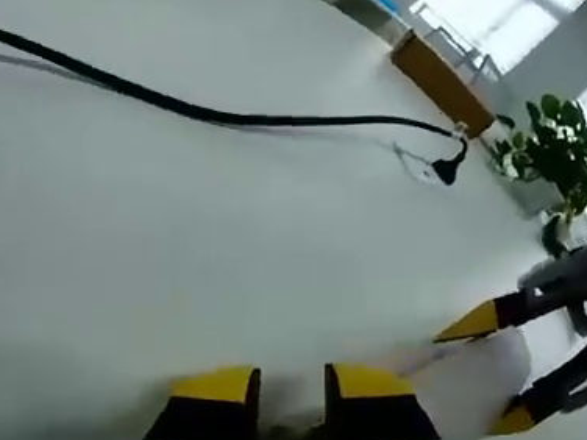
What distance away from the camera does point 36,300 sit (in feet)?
0.292

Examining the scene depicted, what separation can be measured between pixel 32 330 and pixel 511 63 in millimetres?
3327

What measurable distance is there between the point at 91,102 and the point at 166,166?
0.059m

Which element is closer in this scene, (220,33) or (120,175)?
(120,175)

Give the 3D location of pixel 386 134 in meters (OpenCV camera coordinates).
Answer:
(0.107, -0.098, 0.363)

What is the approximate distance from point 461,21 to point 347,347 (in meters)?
3.775

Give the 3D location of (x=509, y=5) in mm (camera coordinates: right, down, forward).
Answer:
(2128, -2123, 2216)

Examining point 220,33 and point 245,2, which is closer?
point 220,33

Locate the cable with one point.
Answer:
(178, 106)

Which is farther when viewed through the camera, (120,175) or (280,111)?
(280,111)

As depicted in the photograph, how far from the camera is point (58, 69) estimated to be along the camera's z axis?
142mm

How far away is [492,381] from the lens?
0.169 m

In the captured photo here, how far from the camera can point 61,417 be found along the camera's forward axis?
0.241 feet

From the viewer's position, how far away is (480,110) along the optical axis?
68.9 centimetres

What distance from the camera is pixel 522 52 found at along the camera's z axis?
2.156 metres

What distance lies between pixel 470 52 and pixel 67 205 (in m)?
3.522

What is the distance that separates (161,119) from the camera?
0.565 feet

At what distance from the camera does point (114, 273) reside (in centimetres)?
11.5
